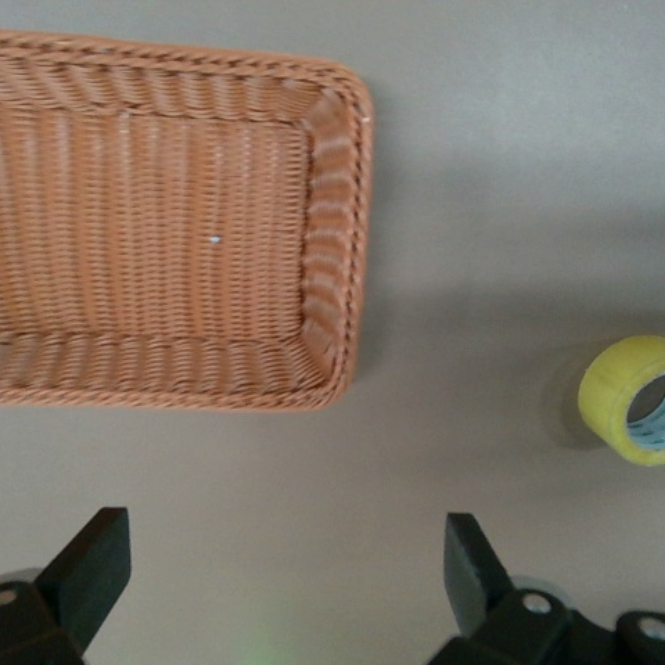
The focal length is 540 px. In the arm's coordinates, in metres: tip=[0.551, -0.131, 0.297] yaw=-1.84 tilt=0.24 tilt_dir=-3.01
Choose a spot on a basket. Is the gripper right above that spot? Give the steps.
Basket: at (345, 248)
Going straight down, the gripper lands at: (273, 304)
Offset right in the picture ≈ 0.052 m
Offset up in the picture ≈ 0.053 m
Picture right, in the arm's axes = (cos(yaw), sin(yaw)) = (cos(-1.84), sin(-1.84)) = (-0.266, -0.964)
Picture up, in the arm's axes = (-sin(yaw), cos(yaw)) = (0.964, -0.266)
Move = offset right × picture right + offset up × picture up = 0.052 × (-0.266, -0.964) + 0.053 × (0.964, -0.266) = (0.037, -0.064) m
Goal = tip + move = (0.551, -0.131) + (0.037, -0.064) = (0.588, -0.195) m
Length of the move = √(0.037² + (-0.064)²) = 0.074 m
Lined up (within 0.02 m)? 0.074 ≥ 0.02, so no
